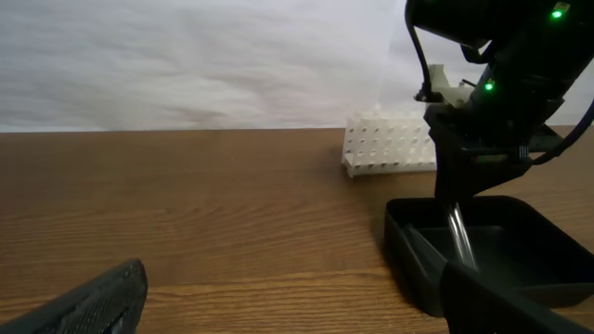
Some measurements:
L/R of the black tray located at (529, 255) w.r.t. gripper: Right.
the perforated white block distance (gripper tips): 42 centimeters.
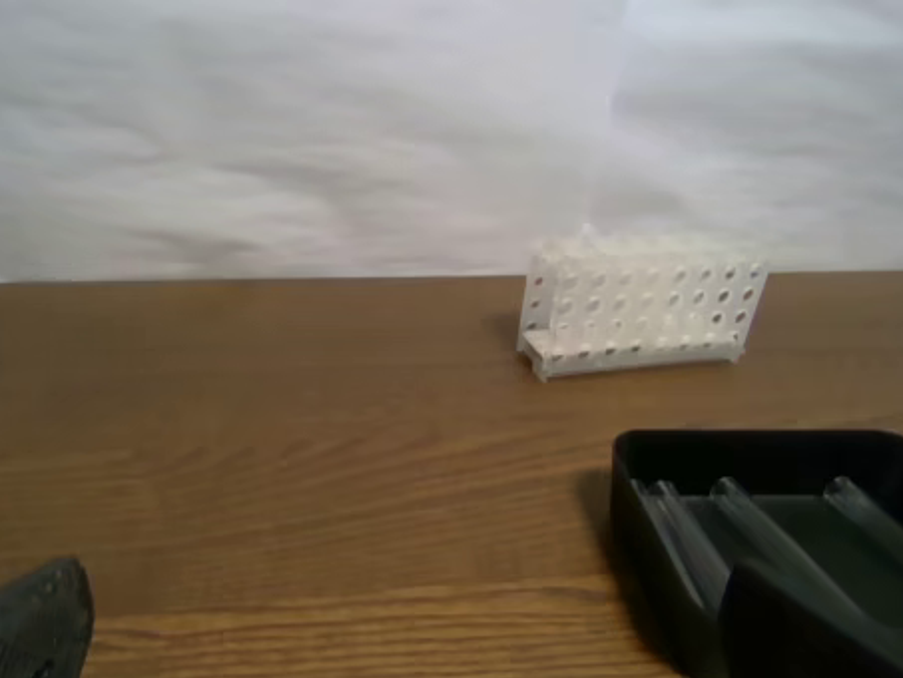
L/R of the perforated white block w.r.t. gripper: Right.
